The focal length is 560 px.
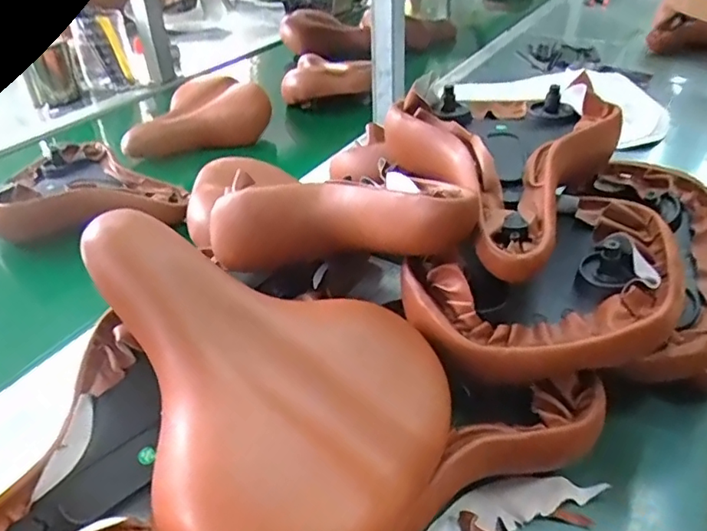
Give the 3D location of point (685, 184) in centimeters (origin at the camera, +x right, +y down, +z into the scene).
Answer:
(28.0, -6.8, 47.3)

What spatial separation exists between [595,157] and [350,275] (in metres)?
0.266

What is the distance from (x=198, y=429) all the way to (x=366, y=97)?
806 millimetres

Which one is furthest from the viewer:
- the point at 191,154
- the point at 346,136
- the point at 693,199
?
the point at 346,136

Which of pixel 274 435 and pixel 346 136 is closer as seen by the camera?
pixel 274 435

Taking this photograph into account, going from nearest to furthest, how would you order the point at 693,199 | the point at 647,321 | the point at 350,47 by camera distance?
the point at 647,321
the point at 693,199
the point at 350,47

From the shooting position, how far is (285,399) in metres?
0.307

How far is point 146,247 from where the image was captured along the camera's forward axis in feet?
1.111

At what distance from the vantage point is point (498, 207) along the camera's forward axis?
395mm

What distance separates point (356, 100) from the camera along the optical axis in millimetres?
1019

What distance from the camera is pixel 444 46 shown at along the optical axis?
1.397 metres

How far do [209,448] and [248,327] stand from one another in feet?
0.237

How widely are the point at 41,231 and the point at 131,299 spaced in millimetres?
434

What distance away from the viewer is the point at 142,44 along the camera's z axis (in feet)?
3.883

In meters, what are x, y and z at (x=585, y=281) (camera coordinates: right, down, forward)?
(0.159, 0.011, 0.384)

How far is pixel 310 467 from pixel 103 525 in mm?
140

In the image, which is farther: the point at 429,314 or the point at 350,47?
the point at 350,47

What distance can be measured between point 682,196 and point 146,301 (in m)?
0.431

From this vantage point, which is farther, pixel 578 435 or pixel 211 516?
pixel 578 435

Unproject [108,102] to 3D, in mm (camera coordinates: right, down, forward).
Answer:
(-530, -353, 1212)

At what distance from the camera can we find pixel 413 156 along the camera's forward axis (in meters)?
0.475

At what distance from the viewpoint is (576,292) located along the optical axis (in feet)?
1.301

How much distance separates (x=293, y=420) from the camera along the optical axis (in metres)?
0.300
